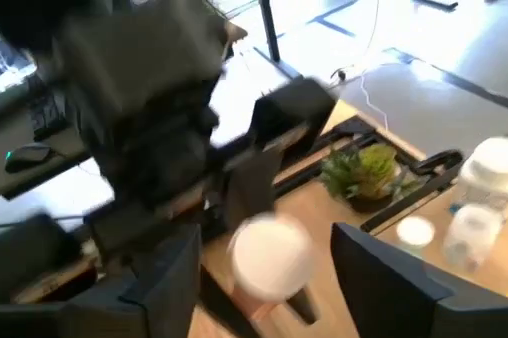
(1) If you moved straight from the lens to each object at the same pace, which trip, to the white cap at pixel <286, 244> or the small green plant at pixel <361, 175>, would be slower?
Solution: The small green plant.
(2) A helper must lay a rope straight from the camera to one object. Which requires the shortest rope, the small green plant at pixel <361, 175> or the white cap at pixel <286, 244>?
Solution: The white cap.
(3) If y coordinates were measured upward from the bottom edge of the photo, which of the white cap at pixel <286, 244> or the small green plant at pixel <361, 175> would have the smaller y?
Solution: The white cap.
